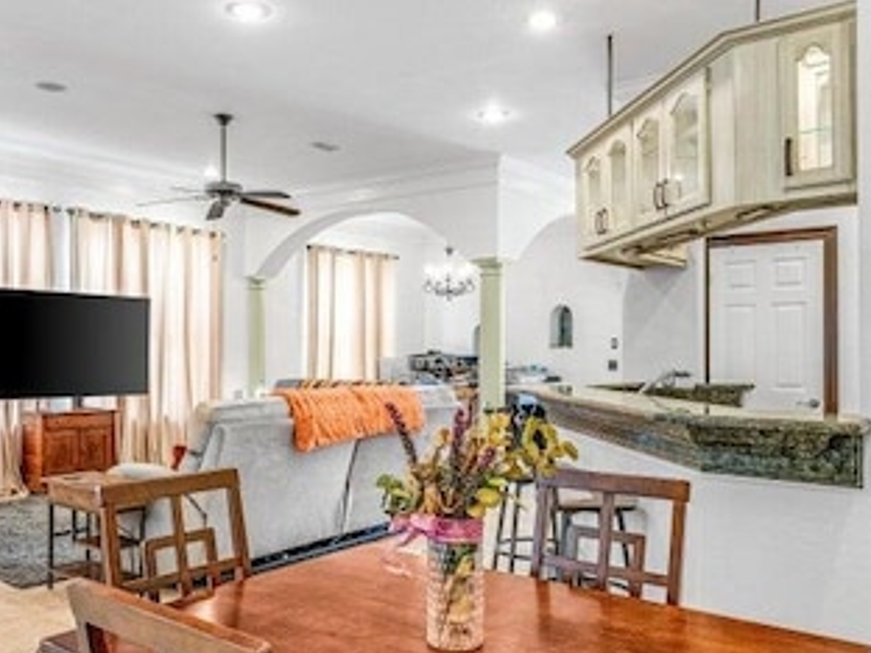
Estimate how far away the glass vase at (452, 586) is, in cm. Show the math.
Edge pixels: (455, 518), (455, 652)
True size ≈ 23.4 cm
Size in the image = 652 − 518 = 134 px
Focal length ≈ 830 px
Distance = focal length × true size ÷ size in the image = 830 × 23.4 ÷ 134 = 144.9 cm
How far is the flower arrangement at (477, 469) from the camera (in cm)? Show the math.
Edge pixels: (386, 514), (545, 417)
True size ≈ 32.9 cm
Size in the image = √((545 − 386)² + (514 − 417)²) = 186 px
Distance = focal length × true size ÷ size in the image = 830 × 32.9 ÷ 186 = 146.8 cm
